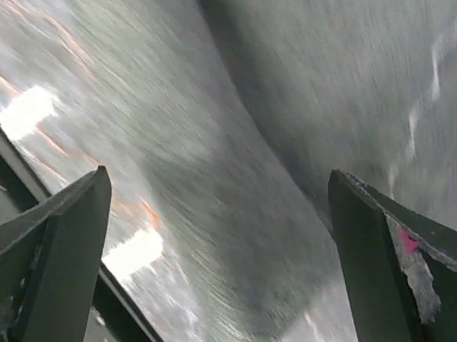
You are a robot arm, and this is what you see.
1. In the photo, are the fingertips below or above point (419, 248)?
In the photo, the fingertips are above point (419, 248).
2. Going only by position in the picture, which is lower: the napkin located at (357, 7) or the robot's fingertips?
In the picture, the robot's fingertips appear lower than the napkin located at (357, 7).
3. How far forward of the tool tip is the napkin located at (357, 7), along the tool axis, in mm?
57 millimetres forward.
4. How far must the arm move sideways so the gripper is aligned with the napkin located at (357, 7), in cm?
Should be 5.0 centimetres right.
